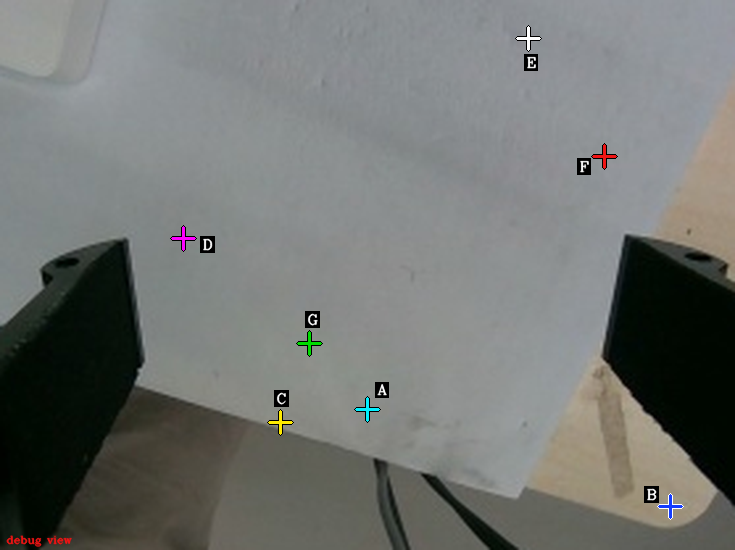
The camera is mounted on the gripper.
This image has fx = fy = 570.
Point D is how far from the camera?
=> Seen from the camera, point D lies at a depth of 26.2 centimetres.
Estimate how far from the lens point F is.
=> The distance from the camera to point F is 27.1 centimetres.
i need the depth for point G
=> Measured from the camera, point G is 28.1 centimetres away.
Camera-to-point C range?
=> The camera is separated from point C by 29.1 centimetres.
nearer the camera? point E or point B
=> Of point E and point B, the lower depth value goes to point E.
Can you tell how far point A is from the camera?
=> The scene depth at point A is 29.2 centimetres.
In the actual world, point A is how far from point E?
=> In the real scene, point A and point E are separated by 18.9 centimetres, point to point.
